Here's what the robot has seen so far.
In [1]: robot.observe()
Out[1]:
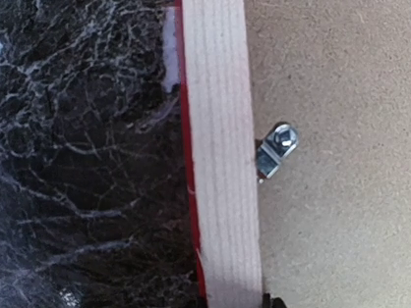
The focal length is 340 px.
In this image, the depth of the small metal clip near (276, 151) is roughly 0.092 m.
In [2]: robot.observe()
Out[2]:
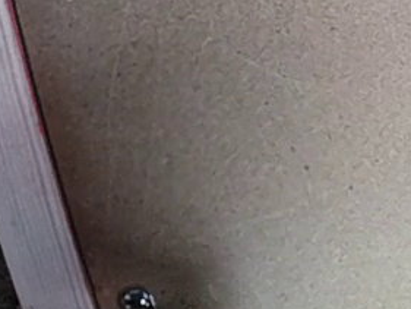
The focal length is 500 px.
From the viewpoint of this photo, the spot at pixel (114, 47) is 0.116 m away.
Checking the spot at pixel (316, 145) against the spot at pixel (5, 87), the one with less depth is the spot at pixel (5, 87).
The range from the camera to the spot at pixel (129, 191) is 0.121 m.
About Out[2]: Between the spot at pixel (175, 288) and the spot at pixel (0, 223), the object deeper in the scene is the spot at pixel (175, 288).
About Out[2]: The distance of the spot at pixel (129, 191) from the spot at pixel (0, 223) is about 0.033 m.
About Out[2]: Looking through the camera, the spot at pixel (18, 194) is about 0.103 m away.
